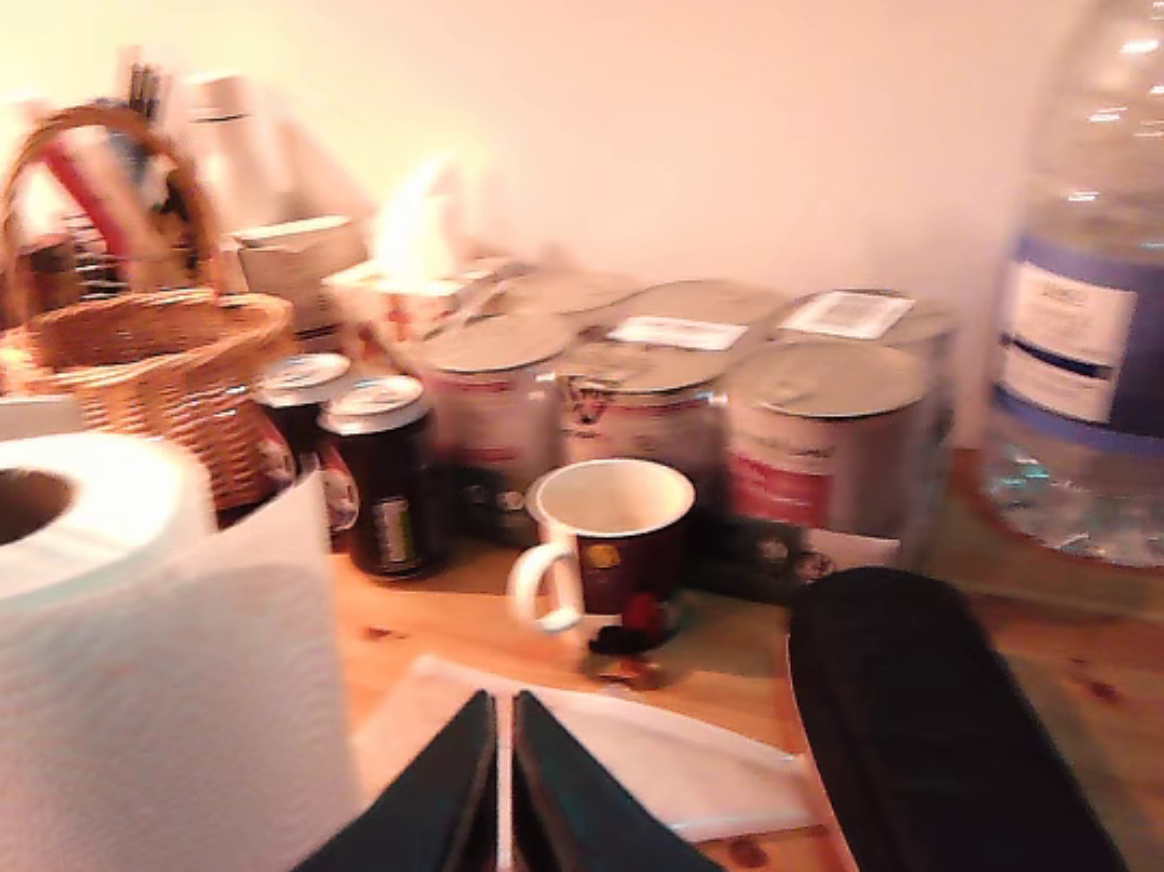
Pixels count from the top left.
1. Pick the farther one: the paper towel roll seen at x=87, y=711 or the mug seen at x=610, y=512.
mug
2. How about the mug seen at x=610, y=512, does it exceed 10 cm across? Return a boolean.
false
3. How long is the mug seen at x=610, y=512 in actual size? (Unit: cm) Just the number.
10.4
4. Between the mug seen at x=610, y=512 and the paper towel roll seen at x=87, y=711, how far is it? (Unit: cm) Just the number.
37.3
